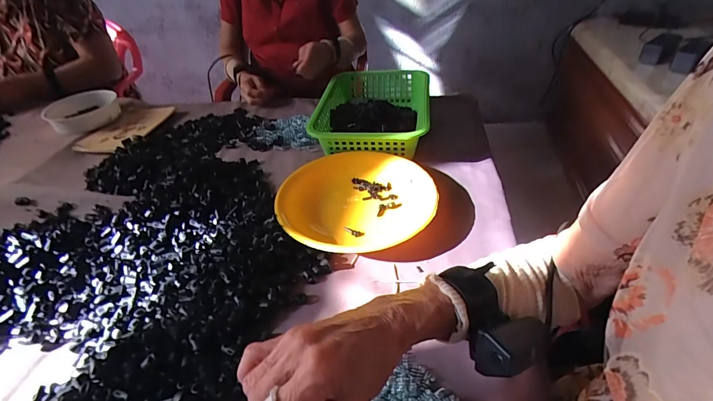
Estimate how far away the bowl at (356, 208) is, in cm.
57.0
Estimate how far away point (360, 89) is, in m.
0.710
